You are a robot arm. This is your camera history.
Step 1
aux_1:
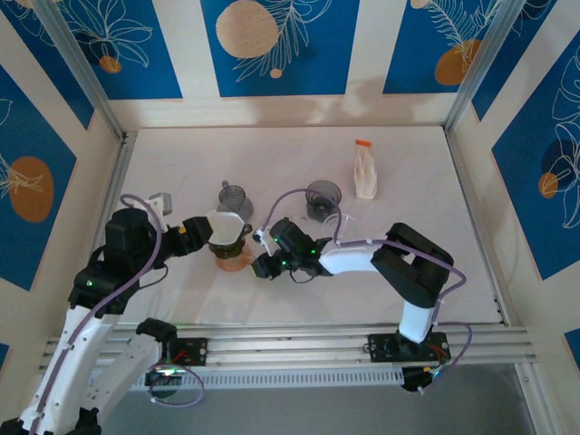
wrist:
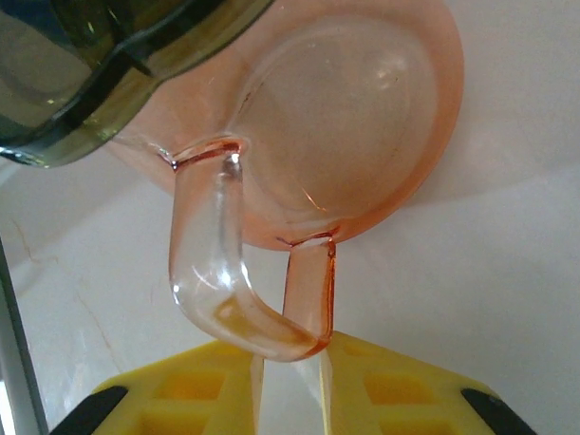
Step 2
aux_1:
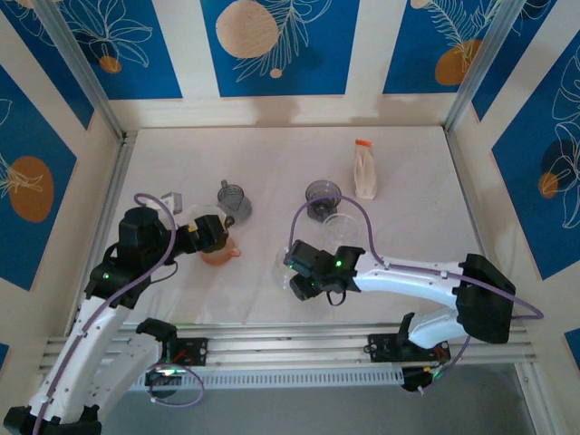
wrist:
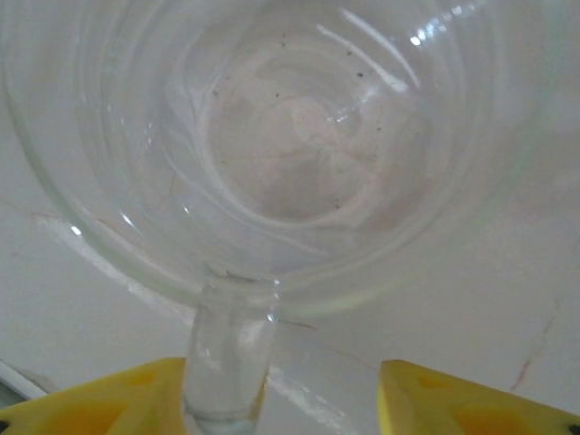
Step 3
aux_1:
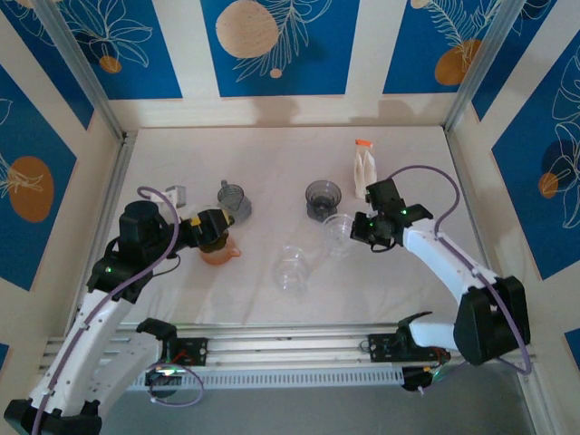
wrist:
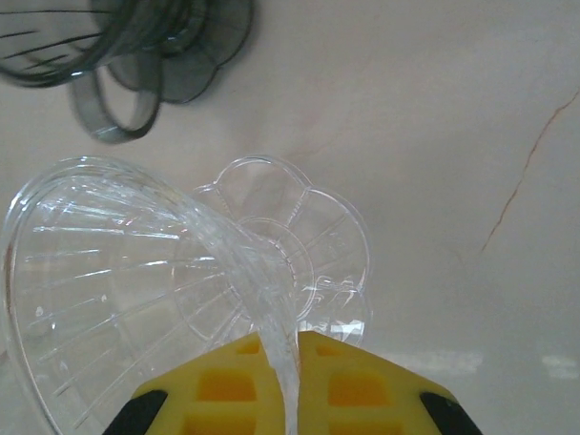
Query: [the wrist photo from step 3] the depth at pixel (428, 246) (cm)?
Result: 17.0
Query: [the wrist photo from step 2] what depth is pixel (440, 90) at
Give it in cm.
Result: 15.1
